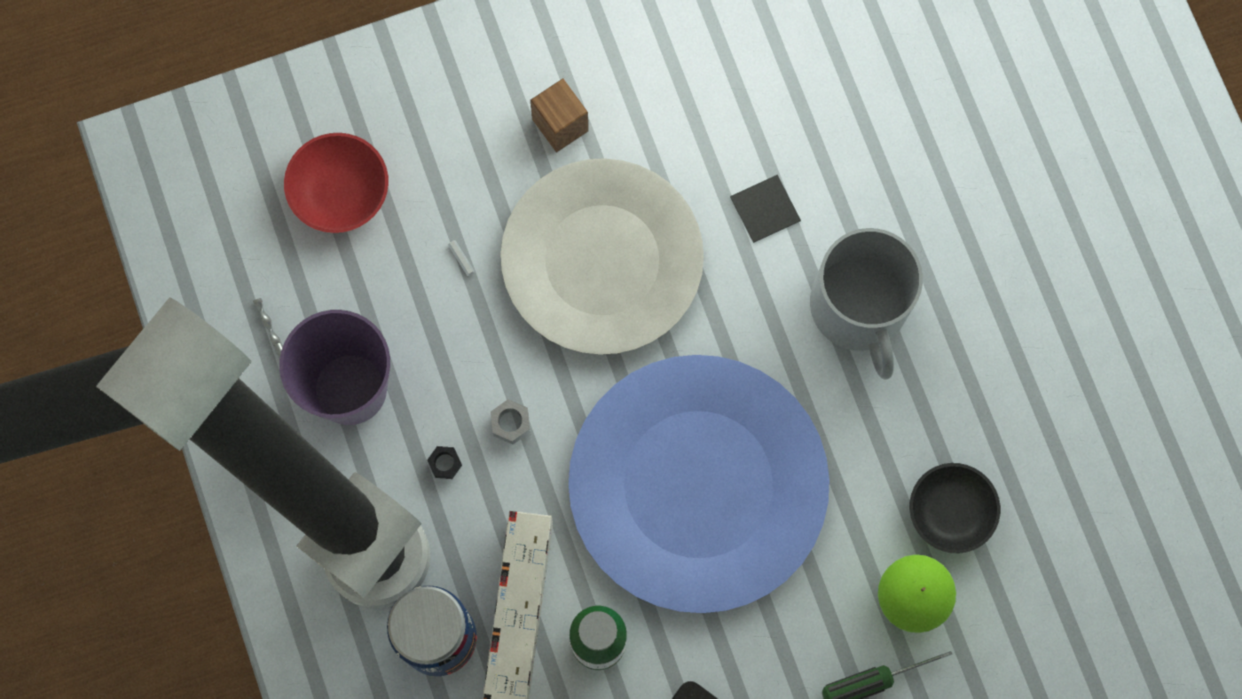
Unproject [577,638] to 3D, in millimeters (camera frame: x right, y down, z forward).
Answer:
(-35, 231, 1644)

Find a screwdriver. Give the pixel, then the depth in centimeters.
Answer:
(868, 681), 171.2 centimeters

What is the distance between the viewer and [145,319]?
1.796 metres

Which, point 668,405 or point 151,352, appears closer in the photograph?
point 151,352

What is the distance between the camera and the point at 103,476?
2526mm

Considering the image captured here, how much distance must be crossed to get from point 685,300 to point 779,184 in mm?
139

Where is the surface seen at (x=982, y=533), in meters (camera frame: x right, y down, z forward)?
(0.307, 0.156, 1.747)

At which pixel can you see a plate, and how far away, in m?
[601,255], 1.808 m

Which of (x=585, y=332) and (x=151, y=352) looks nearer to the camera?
(x=151, y=352)

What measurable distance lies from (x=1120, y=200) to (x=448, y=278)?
60.0cm

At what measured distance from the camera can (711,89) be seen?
6.060 feet

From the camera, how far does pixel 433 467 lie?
1756mm

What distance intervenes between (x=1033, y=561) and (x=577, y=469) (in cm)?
39.8

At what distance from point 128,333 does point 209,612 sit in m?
0.367

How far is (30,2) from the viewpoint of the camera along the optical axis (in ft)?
8.734

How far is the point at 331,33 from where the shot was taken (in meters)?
2.656

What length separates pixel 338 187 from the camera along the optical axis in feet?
5.971

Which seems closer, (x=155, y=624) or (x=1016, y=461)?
(x=1016, y=461)

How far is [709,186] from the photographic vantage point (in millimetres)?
1827
